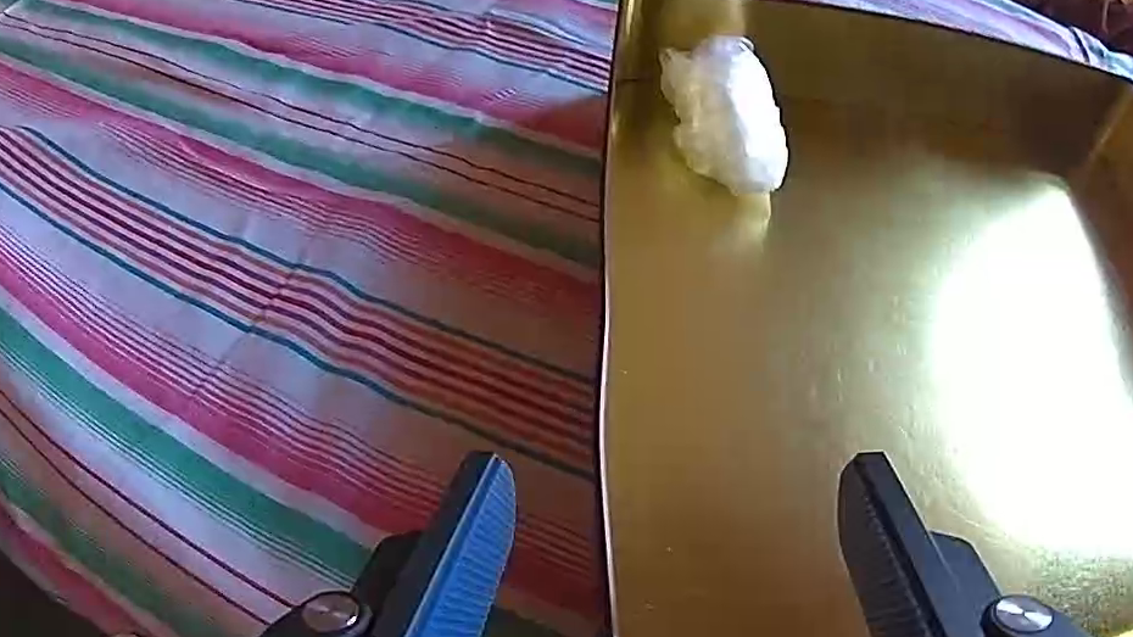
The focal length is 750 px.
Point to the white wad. x=725, y=130
